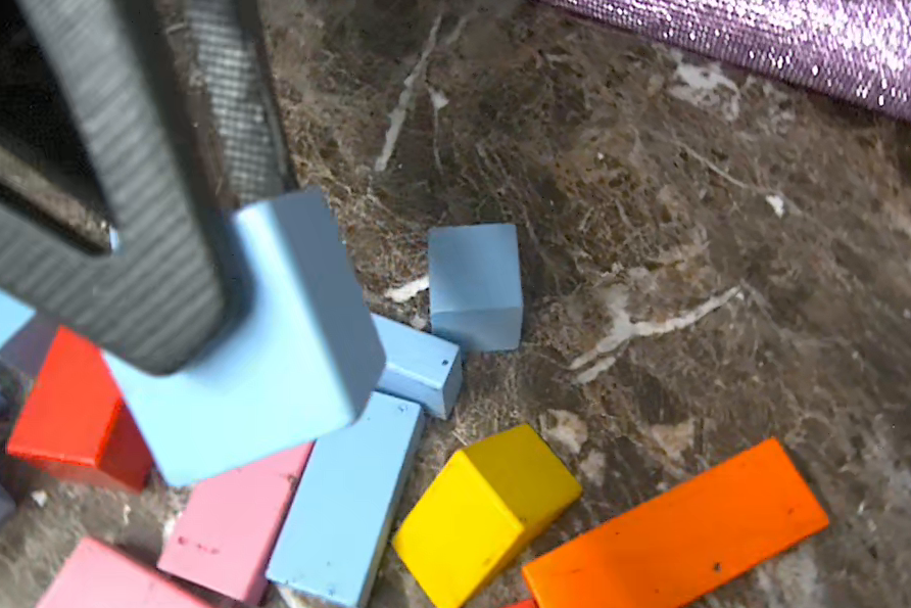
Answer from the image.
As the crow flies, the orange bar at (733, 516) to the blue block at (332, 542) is 4.7 in.
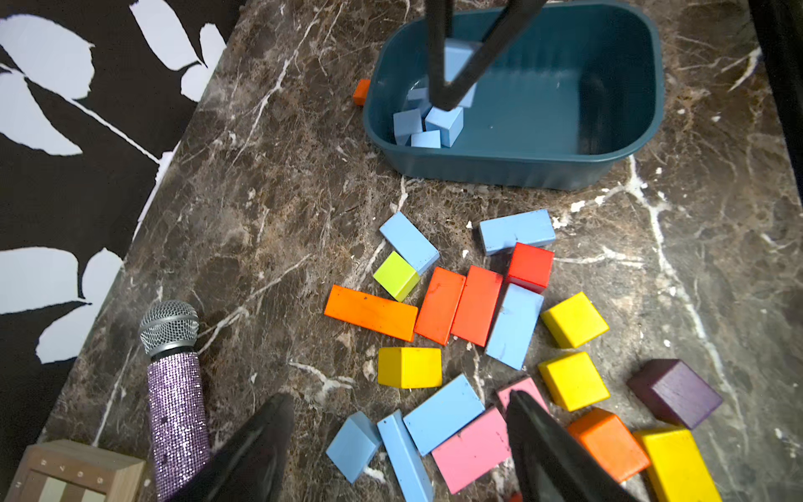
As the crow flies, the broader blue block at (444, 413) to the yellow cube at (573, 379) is 3.8 in.
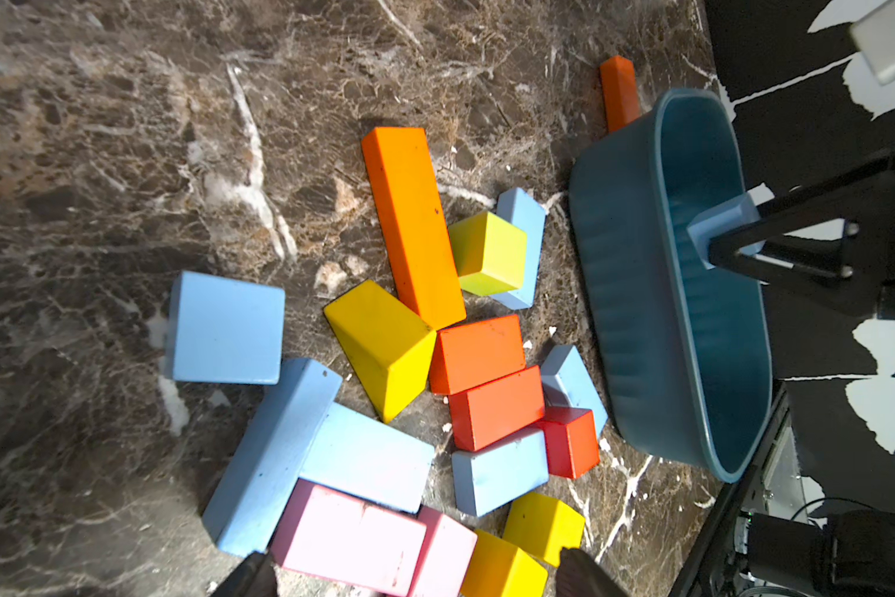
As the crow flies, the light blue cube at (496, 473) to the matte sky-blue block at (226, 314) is 5.9 in.
